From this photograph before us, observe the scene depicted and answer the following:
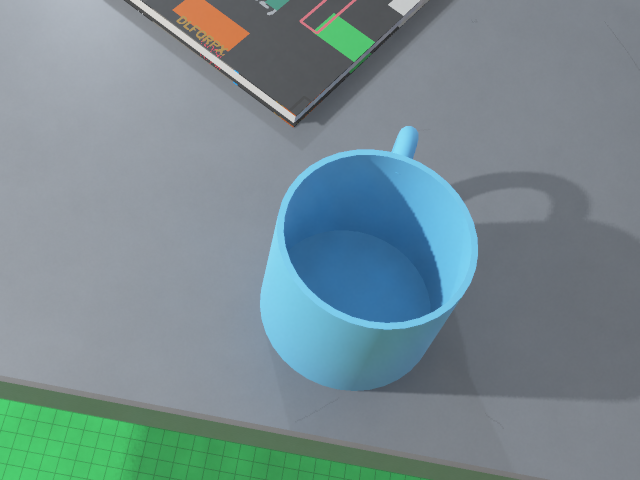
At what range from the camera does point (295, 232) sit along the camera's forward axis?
47.4cm

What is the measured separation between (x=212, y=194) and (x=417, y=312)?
0.124 m

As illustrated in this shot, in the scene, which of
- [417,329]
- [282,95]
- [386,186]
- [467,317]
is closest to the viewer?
[417,329]

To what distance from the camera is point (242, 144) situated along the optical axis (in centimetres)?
51.9

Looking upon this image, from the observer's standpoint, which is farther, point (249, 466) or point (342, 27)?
point (249, 466)

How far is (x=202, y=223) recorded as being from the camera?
49.2 centimetres

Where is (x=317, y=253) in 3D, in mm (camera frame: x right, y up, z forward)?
(-1, -7, 489)

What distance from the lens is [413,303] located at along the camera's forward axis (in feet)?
1.586

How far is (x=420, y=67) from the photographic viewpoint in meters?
0.565

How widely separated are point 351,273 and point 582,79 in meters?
0.207

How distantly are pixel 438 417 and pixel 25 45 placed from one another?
11.92 inches

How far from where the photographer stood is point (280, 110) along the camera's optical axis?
530mm

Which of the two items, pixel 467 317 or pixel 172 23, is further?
pixel 172 23

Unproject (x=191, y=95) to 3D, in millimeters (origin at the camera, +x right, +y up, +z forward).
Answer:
(-72, 81, 530)

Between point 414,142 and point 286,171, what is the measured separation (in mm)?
88

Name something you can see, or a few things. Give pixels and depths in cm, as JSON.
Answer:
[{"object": "mug", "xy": [365, 266], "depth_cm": 49.0}]

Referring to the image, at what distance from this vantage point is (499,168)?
0.538 m

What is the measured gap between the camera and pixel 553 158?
547 mm
